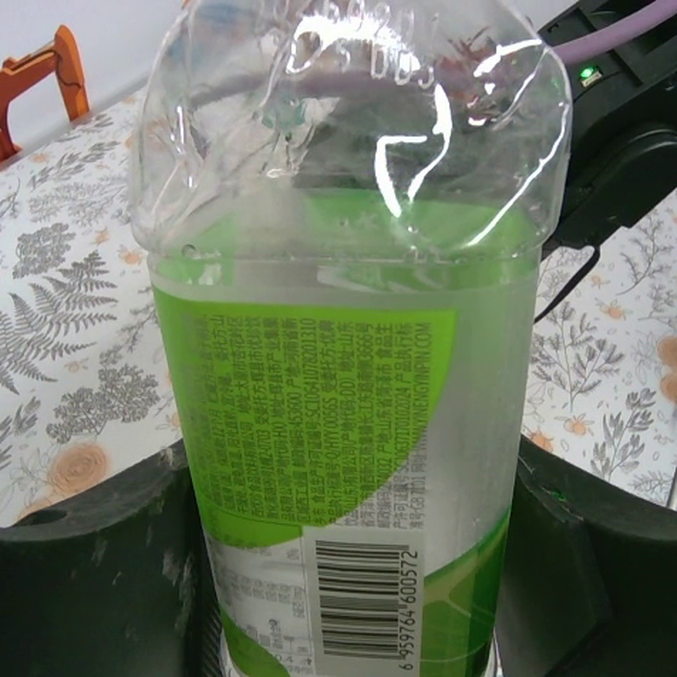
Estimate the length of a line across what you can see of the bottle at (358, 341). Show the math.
Real size ≈ 4.9 cm
Endpoints: (165, 341), (529, 341)
Size in pixels = 529 - 165 = 364 px
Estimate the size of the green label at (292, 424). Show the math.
Real size ≈ 3.4 cm
Endpoints: (180, 416), (421, 434)
Size in pixels = √((421 - 180)² + (434 - 416)²) = 242 px
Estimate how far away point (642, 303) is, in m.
0.53
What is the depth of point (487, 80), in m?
0.07
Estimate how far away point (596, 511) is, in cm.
7.8
